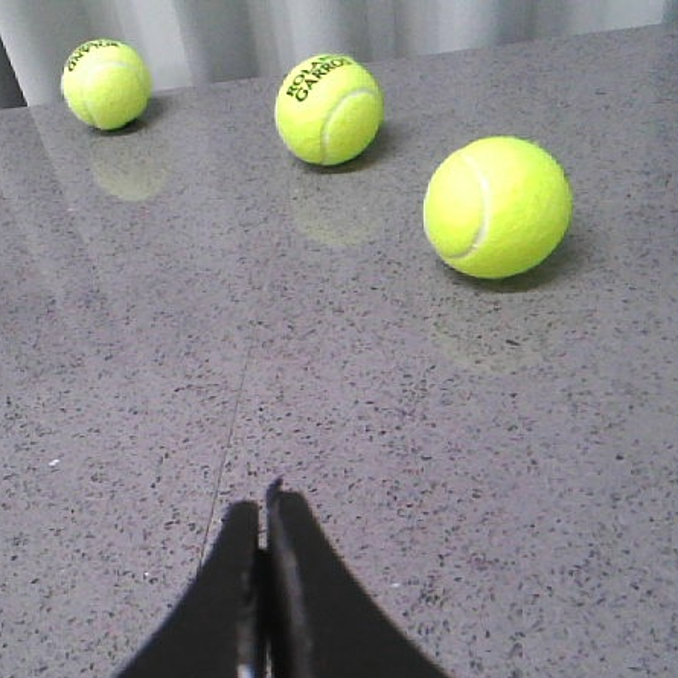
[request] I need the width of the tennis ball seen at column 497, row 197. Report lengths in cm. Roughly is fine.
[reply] The width across the tennis ball seen at column 497, row 197 works out to 7 centimeters.
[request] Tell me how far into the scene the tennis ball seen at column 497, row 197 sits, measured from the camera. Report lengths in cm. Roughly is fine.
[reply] In camera coordinates, the tennis ball seen at column 497, row 197 has a depth of 33 centimeters.
